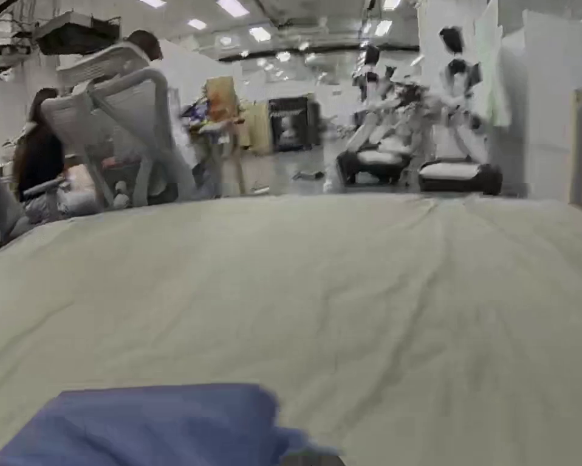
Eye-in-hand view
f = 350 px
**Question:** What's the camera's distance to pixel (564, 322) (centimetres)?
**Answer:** 30.9

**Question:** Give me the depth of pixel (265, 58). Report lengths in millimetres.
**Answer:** 7225

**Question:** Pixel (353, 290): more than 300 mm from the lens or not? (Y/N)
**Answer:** Y

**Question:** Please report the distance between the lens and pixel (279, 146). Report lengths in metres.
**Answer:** 7.170

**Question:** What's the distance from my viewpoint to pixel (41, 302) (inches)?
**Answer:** 19.5

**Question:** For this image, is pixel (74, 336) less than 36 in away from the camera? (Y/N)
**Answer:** Y

